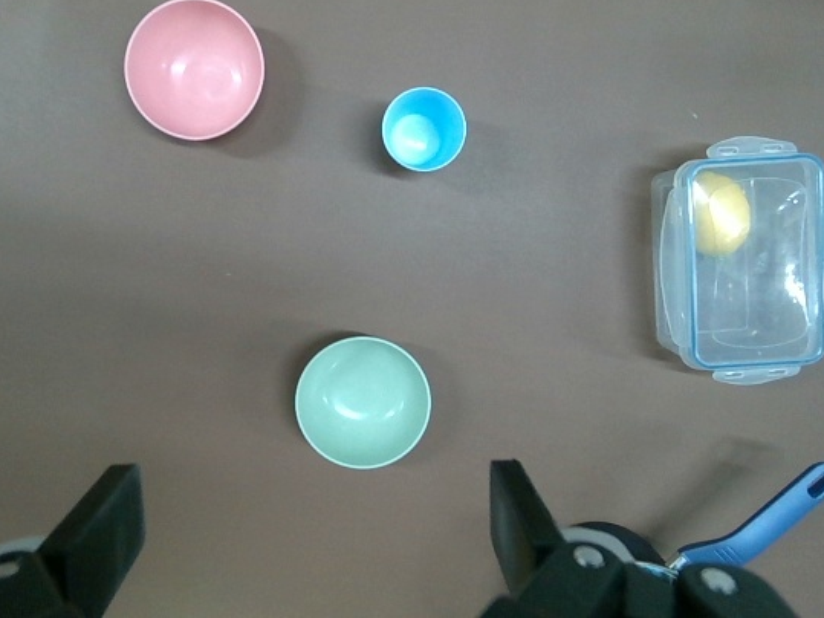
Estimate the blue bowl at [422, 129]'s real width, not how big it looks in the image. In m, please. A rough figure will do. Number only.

0.08

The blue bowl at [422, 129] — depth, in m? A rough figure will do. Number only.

0.61

